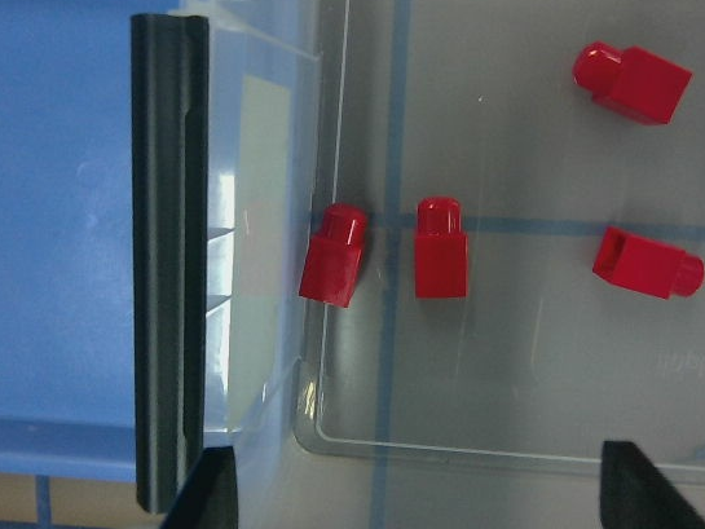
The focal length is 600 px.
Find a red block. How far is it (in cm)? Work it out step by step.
Location: (639, 84)
Edges: (578, 56), (676, 102)
Size in pixels = sqrt((676 - 578)^2 + (102 - 56)^2) = 108 px
Real size: about 6.0 cm
Distance = focal length * real size / size in pixels = 600 * 6.0 / 108 = 33.3 cm
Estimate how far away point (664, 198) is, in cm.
37.4
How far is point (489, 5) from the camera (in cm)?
35.7
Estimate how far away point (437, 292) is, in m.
0.349
